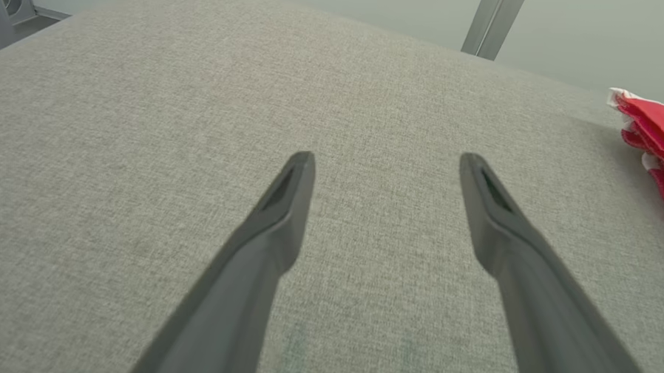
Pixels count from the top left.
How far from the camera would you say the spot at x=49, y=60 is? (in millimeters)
274
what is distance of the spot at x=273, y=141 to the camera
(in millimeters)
233
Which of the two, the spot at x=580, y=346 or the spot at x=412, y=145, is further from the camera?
spot at x=412, y=145
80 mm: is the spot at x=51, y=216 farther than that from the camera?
yep
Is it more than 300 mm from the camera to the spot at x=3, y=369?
nope
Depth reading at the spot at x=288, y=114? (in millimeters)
251
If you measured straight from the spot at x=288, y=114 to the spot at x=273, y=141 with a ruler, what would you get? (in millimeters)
29
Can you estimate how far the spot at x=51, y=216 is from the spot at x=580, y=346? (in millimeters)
218
